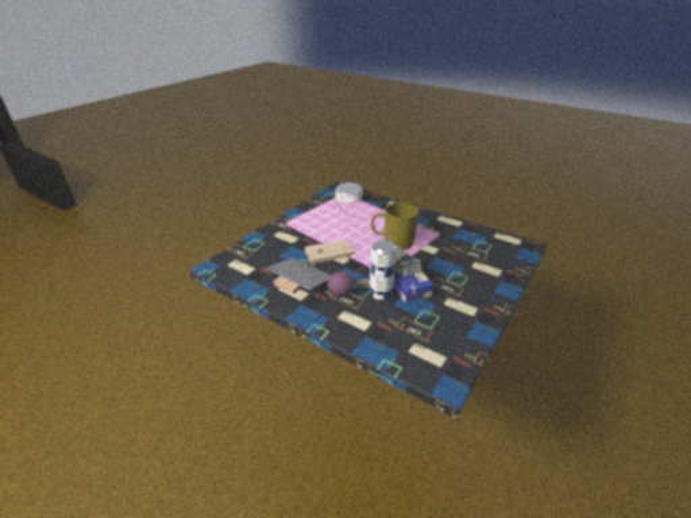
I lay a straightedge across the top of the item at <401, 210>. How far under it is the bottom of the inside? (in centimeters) 9.7
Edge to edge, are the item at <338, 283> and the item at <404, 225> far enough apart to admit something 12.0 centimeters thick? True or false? true
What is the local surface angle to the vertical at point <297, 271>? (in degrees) 77
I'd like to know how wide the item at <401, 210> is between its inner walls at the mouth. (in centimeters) 8.1
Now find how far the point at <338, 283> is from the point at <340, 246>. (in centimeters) 20.1
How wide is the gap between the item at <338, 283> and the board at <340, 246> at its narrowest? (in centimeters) 10.5
